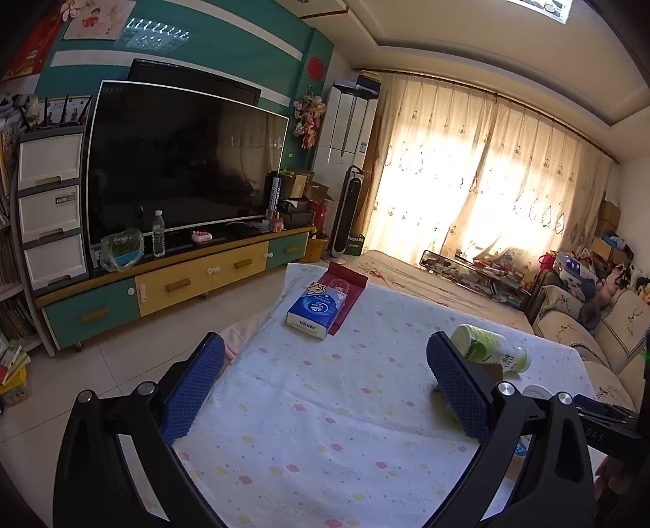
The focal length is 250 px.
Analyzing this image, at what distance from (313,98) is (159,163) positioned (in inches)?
63.77

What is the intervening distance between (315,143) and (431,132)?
1.268 metres

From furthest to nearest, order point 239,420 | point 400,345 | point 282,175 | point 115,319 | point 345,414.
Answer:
point 282,175, point 115,319, point 400,345, point 345,414, point 239,420

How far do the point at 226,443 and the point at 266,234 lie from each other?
63.12 inches

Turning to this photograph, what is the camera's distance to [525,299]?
1855 mm

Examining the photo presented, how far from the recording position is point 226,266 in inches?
56.53

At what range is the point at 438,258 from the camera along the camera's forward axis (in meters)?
2.381

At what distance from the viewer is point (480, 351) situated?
0.249 meters

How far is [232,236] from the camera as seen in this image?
59.21 inches

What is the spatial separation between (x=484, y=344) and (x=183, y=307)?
1461 millimetres

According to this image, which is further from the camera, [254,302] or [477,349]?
[254,302]

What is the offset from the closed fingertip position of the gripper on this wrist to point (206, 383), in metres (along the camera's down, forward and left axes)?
(0.011, -0.047, 0.046)

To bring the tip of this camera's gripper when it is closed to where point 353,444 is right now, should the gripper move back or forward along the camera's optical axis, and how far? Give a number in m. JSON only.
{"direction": "forward", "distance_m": 0.037}

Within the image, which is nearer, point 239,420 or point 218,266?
point 239,420

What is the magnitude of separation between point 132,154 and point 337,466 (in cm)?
141.0

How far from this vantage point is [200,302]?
1.387 m

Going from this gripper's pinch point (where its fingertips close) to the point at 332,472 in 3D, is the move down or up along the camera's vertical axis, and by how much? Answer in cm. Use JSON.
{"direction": "down", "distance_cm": 11.9}

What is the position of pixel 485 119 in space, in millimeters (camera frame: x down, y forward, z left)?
(-1579, 1883, -1732)

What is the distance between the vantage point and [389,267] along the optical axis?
86.14 inches

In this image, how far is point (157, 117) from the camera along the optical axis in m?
0.902

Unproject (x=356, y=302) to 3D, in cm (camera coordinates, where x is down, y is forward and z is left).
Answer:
(5.1, 36.5, -5.0)

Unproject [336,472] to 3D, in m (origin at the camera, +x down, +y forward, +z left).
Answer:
(0.154, 0.141, -0.010)

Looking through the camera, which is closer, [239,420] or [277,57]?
[239,420]

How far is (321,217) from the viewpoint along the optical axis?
2.292 metres

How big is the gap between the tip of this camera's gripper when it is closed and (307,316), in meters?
0.159

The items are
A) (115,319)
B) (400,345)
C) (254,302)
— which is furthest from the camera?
(254,302)

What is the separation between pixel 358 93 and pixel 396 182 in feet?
3.496
